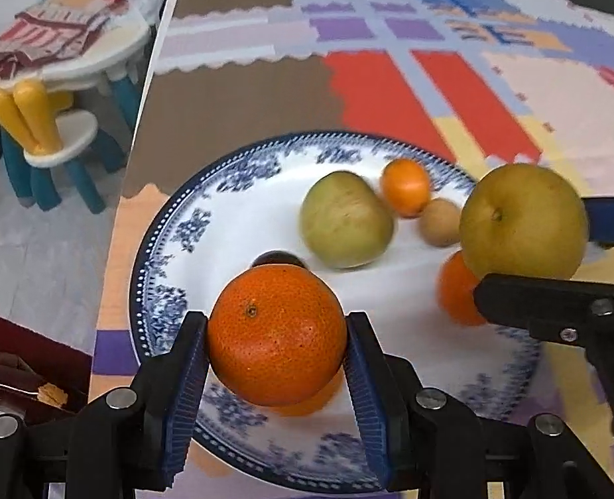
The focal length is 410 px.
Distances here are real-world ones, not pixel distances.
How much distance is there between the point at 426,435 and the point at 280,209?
17.9cm

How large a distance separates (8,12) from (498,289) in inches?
71.50

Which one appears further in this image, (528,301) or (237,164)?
(237,164)

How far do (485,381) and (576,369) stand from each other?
6.7 cm

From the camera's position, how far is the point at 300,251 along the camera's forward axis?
222 millimetres

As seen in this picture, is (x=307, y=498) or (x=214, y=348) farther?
(x=307, y=498)

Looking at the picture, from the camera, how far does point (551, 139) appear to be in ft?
0.978

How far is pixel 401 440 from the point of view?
0.239ft

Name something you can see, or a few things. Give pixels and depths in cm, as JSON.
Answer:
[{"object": "blue-and-white plate", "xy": [174, 226], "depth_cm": 22.0}, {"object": "pear", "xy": [522, 231], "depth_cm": 11.7}]

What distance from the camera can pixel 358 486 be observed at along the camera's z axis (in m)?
0.141

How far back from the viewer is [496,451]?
7.0 centimetres

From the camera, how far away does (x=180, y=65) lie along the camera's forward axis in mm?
359

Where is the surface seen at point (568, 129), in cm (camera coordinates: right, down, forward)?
(24.5, -10.4, 30.9)

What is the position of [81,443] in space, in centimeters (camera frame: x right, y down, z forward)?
(-4.0, 3.7, 6.1)

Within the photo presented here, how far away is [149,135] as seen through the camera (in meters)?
0.287

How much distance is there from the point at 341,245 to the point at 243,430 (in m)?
0.094

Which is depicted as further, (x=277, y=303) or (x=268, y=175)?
(x=268, y=175)

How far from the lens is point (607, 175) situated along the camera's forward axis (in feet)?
0.898
